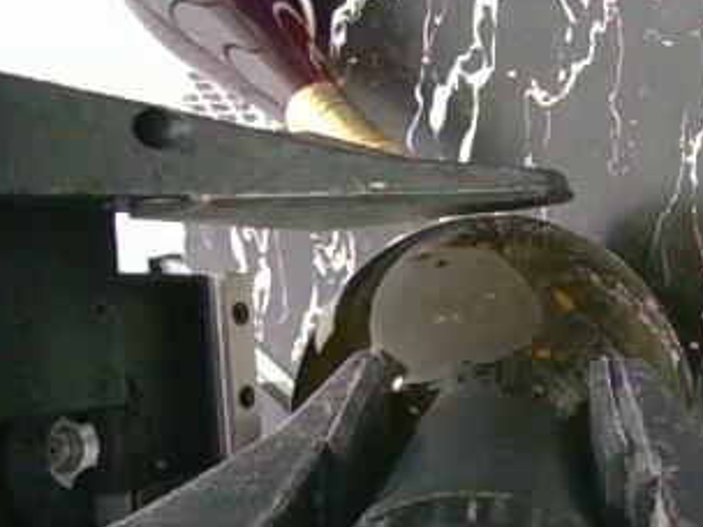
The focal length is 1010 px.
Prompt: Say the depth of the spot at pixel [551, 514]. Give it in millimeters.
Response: Somewhere near 93 mm.

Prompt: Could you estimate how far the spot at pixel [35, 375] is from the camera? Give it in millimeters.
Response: 201 mm, roughly.

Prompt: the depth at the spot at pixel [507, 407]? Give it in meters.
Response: The spot at pixel [507, 407] sits about 0.131 m away.

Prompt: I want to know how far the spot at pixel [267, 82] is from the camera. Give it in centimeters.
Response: It's 48.2 cm away.

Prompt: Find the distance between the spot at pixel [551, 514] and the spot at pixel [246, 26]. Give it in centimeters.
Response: The distance is about 44.1 cm.

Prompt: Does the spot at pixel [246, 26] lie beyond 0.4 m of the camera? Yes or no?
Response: Yes

